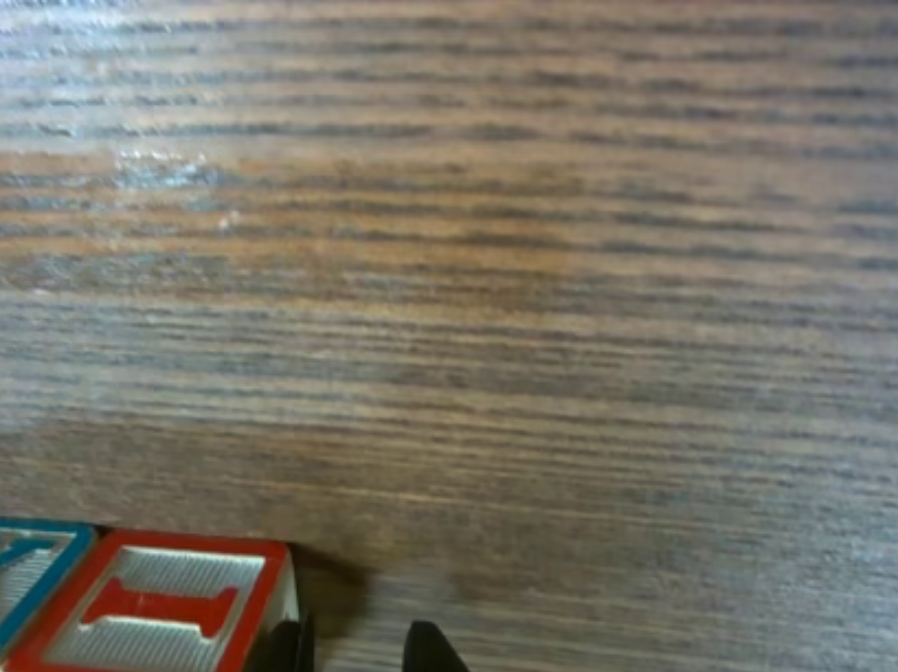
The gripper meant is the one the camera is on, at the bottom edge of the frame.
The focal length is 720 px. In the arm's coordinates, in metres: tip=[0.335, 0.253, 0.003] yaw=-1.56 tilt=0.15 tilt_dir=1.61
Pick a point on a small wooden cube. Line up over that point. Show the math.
Small wooden cube: pixel (124, 668)
Going straight down, the gripper lands at: (369, 593)
Offset right in the picture ≈ -0.027 m
Offset up in the picture ≈ 0.005 m (measured parallel to the ground, though from here the point appears below the landing spot)
Picture right, in the arm's axes = (cos(yaw), sin(yaw)) = (cos(-1.56), sin(-1.56)) = (0.011, -1.000)
Picture up, in the arm's axes = (-sin(yaw), cos(yaw)) = (1.000, 0.011)
Move = offset right × picture right + offset up × picture up = -0.027 × (0.011, -1.000) + 0.005 × (1.000, 0.011) = (0.005, 0.027) m
Target = tip + move = (0.335, 0.253) + (0.005, 0.027) = (0.340, 0.280) m
Distance to move = √(0.005² + 0.027²) = 0.027 m
Lined up to begin with (within 0.02 m)? 0.027 ≥ 0.02, so no
